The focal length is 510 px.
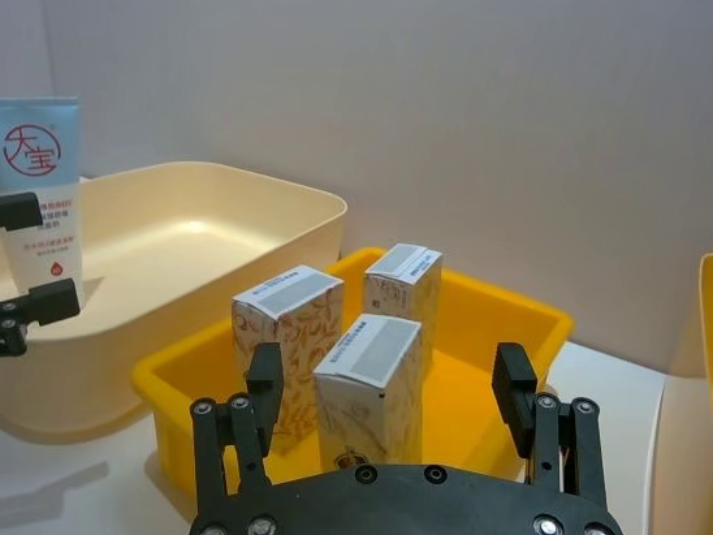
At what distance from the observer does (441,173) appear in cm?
48.3

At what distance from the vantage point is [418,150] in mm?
486

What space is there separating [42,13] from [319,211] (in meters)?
0.515

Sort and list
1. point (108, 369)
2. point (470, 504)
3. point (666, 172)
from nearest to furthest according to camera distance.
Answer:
point (470, 504) → point (108, 369) → point (666, 172)

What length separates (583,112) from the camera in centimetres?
40.4

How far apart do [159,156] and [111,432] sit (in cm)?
45.6

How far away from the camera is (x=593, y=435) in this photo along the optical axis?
0.139 meters

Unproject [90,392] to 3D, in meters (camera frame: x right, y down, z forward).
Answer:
(-0.157, 0.074, 0.301)

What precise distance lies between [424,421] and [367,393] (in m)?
0.149

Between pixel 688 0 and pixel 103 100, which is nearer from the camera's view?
pixel 688 0

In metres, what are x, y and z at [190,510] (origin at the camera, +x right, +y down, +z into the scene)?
(-0.090, 0.132, 0.279)

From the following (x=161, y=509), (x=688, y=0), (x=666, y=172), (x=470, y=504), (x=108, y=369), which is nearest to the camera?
(x=470, y=504)

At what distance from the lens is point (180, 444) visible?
26.4cm

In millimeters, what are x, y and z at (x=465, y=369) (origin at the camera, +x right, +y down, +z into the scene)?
(88, 82, 413)

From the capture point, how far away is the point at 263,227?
0.592 meters

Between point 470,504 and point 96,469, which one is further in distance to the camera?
point 96,469

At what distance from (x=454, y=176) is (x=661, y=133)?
17.0 cm

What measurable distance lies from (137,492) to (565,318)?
0.968ft

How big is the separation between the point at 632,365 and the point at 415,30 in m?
0.351

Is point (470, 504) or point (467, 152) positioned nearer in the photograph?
point (470, 504)

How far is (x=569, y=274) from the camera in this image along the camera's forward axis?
454 mm

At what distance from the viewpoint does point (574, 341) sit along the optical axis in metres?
0.473

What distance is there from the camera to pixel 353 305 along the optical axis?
42.8cm
